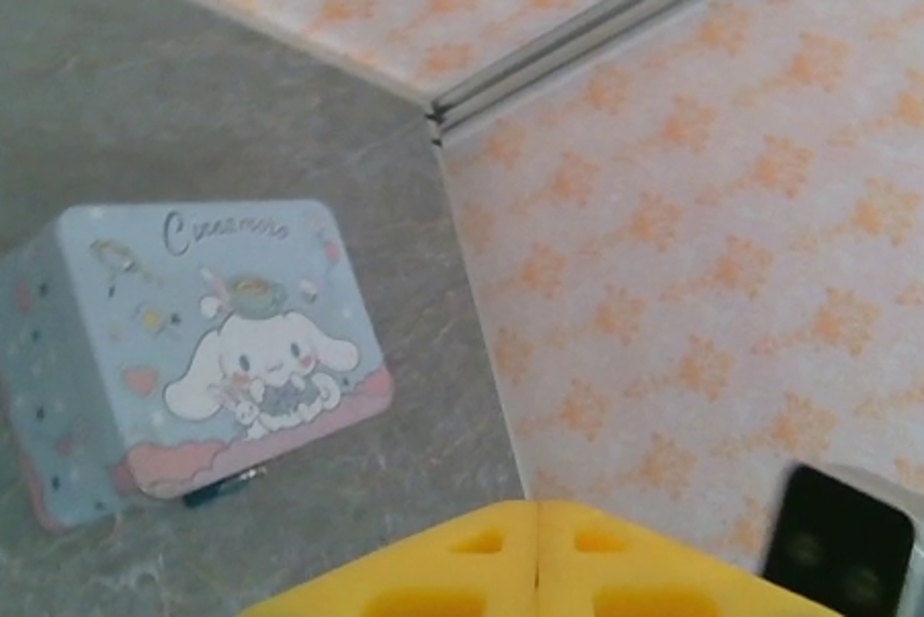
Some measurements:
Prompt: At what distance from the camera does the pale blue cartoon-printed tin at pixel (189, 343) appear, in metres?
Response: 0.360 m.

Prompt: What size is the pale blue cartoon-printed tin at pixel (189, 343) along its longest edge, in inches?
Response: 7.2 in.

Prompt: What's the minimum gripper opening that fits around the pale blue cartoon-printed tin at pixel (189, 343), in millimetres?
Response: 129 mm.

